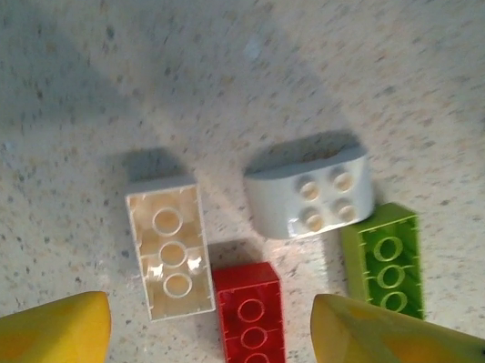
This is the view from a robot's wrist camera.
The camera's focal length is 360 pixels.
Q: how far are the fingertips from the green brick at 386,259 in centimetres? Just the number.
12.1
Would you say the cream brick at 170,254 is less than 16 cm from the gripper's fingertips? Return a boolean.
true
is the gripper right of the white rounded brick at 309,201
Return a boolean.
false
Please give the three-axis offset from the jaws to the red brick at 252,337. Report lengths in centimetres. Just the number. Positive means right and down and forward.
[2.2, 8.0, 5.7]
